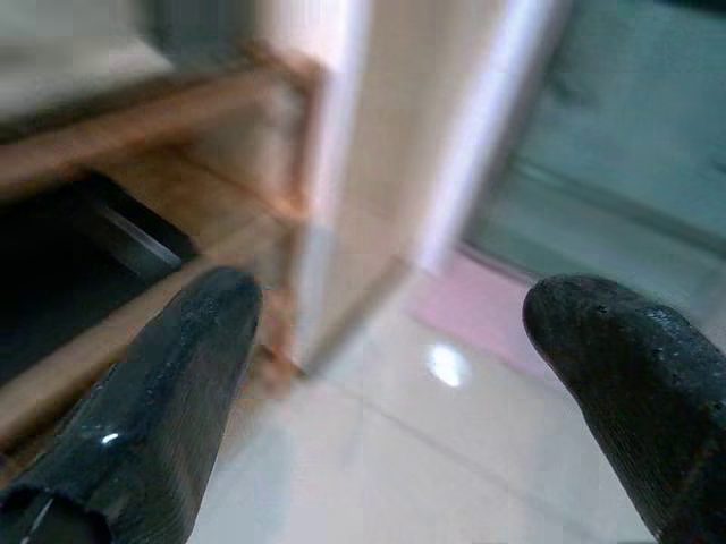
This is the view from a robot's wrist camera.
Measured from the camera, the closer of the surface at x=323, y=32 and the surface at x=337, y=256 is the surface at x=323, y=32.
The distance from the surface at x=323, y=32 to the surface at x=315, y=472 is 0.70m.
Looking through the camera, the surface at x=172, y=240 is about 0.47m away.
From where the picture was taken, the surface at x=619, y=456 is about 0.08m away.
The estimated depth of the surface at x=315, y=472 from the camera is 0.81m.
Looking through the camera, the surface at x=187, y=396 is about 0.07m away.
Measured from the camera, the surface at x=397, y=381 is 0.97m away.
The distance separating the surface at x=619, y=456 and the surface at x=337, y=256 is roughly 0.68m.
